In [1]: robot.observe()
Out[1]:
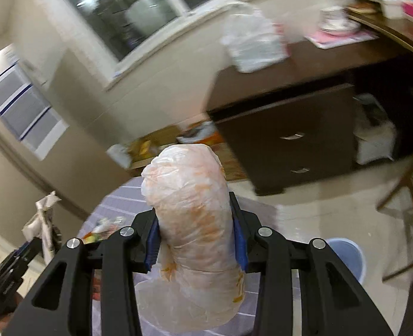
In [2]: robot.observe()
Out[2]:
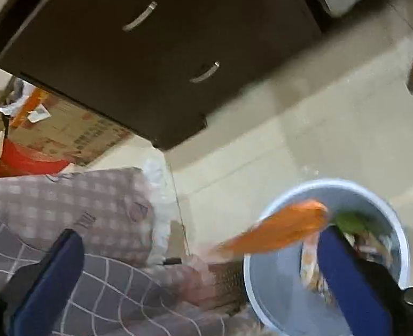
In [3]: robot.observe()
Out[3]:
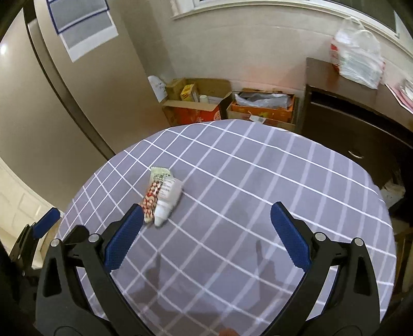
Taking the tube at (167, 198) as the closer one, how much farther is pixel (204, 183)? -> 2.8cm.
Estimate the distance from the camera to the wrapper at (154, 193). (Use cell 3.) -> It's 18.9cm away.
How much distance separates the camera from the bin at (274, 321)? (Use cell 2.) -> 45.1cm or so.
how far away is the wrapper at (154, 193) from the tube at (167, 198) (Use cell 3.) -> About 2.9cm, straight-line.
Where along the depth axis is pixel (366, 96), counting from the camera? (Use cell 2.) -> Looks like 70.8cm.
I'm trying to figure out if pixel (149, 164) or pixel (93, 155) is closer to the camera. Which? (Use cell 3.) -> Pixel (149, 164) is the nearer one.
